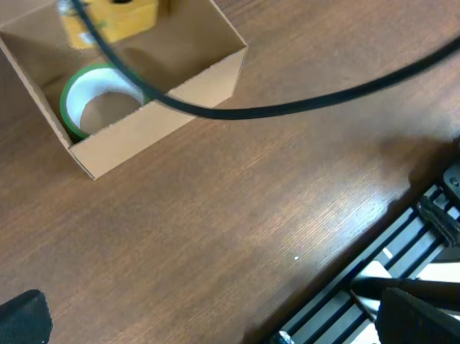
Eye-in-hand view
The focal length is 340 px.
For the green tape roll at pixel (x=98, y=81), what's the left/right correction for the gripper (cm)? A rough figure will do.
13 to the left

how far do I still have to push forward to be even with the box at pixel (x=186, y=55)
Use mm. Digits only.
380

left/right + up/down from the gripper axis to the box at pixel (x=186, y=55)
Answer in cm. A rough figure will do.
4 to the left; 4 up

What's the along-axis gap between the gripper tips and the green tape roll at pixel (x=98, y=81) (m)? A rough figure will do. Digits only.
0.32

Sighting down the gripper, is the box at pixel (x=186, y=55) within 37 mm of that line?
No

